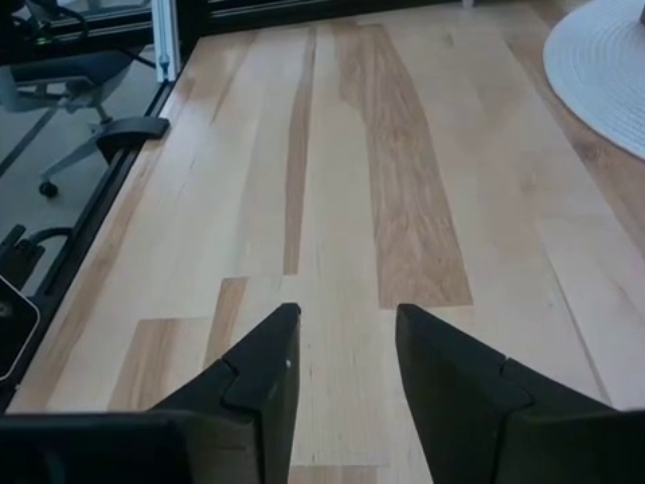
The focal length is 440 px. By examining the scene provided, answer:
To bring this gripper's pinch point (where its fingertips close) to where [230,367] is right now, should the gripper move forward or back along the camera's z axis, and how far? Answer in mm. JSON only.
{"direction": "back", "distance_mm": 39}

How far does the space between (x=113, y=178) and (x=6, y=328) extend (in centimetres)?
15.5

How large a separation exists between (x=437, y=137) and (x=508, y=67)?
0.380 ft

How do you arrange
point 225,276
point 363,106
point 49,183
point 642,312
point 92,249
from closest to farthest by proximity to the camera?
point 642,312, point 225,276, point 92,249, point 363,106, point 49,183

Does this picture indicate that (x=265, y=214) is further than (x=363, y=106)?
No

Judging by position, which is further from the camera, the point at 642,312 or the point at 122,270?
the point at 122,270

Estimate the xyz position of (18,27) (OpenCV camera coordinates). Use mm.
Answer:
(-368, -259, 510)

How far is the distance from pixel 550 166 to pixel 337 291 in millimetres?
163

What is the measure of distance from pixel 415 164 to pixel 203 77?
25.7cm

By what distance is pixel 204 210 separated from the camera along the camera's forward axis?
292 millimetres

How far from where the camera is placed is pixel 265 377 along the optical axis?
68 millimetres

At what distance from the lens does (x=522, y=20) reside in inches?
16.91

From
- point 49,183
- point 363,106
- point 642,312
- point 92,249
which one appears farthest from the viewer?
point 49,183

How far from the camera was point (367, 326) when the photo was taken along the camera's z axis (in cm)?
21.6

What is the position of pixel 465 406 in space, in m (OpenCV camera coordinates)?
(0.023, 0.026, 0.070)

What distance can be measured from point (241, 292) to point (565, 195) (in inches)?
7.74

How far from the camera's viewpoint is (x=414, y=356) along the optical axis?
0.300ft

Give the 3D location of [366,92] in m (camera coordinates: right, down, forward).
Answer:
(0.037, -0.128, 0.374)

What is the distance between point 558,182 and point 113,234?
28.5cm

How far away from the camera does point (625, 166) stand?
272 mm

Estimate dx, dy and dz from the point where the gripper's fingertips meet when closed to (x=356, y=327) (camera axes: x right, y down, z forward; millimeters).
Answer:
(10, 23, 107)

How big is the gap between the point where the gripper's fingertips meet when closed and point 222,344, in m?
0.127

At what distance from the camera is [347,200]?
281mm

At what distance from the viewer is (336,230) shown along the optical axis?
0.264 m

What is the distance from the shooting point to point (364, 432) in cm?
18.1

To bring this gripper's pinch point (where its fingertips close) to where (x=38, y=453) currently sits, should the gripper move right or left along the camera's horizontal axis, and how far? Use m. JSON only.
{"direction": "left", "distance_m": 0.030}

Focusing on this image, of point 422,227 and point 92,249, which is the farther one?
point 92,249
